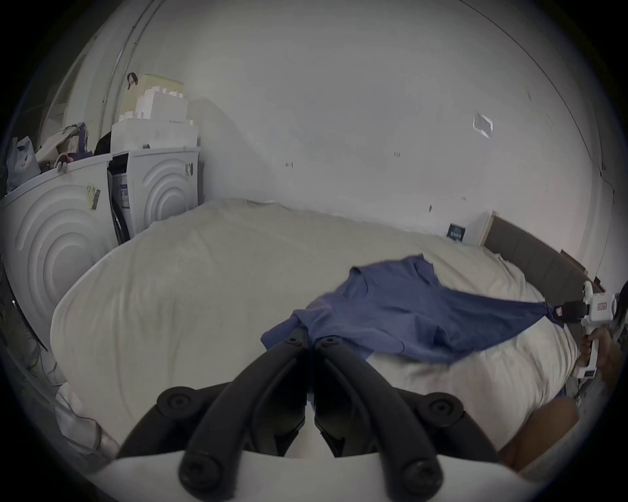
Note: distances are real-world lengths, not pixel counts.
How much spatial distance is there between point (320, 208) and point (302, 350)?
3.740ft

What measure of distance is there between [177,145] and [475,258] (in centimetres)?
186.0

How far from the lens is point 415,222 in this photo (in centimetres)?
116.3

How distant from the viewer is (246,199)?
1061mm

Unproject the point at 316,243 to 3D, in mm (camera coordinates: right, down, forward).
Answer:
(6, -30, 664)

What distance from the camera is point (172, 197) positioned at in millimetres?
795

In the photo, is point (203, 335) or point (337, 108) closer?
point (203, 335)

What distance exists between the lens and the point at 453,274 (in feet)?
2.007

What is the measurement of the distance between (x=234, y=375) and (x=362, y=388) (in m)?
0.254

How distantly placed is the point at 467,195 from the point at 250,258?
4.896 ft

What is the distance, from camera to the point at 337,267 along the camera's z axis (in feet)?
1.764

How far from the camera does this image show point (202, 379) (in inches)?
7.78

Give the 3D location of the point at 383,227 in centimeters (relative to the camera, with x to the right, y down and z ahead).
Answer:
(39.6, -14.0, 101.8)

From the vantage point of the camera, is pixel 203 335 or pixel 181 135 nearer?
pixel 203 335

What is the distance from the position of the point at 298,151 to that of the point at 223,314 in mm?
1023

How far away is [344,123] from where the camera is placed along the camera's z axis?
0.932 metres

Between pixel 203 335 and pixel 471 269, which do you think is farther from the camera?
pixel 471 269

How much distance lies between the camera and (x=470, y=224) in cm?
112.4

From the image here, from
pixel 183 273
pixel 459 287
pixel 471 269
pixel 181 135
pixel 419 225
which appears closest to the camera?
pixel 183 273

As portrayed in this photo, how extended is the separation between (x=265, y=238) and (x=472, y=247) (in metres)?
1.379

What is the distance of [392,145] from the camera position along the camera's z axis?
3.165 ft

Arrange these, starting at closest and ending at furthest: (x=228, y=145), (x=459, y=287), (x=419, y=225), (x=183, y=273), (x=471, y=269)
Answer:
1. (x=183, y=273)
2. (x=459, y=287)
3. (x=471, y=269)
4. (x=228, y=145)
5. (x=419, y=225)

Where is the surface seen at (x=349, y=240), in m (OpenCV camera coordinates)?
(0.142, -0.047, 0.743)
